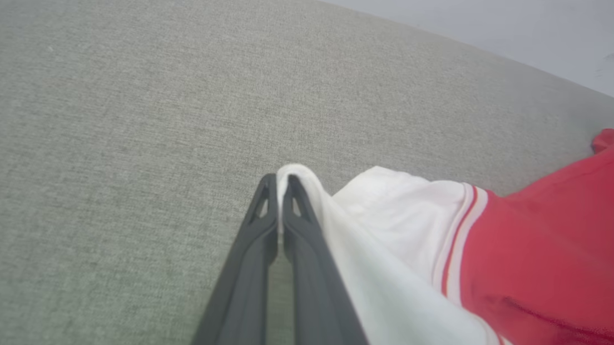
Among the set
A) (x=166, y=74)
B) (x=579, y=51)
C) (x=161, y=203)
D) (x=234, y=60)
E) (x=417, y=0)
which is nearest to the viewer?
(x=161, y=203)

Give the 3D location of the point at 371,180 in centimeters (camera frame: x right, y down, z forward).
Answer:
(4.0, 0.5, 17.1)

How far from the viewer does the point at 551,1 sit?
0.52 meters

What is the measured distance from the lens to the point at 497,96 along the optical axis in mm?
284

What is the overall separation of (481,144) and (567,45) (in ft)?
2.07

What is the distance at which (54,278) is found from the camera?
0.10 m

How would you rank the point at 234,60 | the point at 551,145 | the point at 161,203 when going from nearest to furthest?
1. the point at 161,203
2. the point at 234,60
3. the point at 551,145

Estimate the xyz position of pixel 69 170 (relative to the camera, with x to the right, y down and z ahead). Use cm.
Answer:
(-11.9, -0.1, 12.6)

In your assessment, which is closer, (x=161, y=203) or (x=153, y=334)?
(x=153, y=334)

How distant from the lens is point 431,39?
34.2 centimetres

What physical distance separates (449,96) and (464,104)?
15mm

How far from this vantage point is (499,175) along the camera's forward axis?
20.8 cm

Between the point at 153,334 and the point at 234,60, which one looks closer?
the point at 153,334

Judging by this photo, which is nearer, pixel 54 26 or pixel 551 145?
pixel 54 26

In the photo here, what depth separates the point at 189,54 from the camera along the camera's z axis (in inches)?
7.78

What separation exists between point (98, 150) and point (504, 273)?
242 mm

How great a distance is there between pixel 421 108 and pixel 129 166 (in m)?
0.22

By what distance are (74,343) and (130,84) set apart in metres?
0.14

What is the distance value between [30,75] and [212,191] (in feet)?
0.47

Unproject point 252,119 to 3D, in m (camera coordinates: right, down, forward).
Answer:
(-0.036, -0.035, 0.176)

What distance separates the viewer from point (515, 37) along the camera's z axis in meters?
0.58

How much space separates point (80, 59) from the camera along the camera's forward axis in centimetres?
16.8

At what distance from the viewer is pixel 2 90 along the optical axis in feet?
0.46
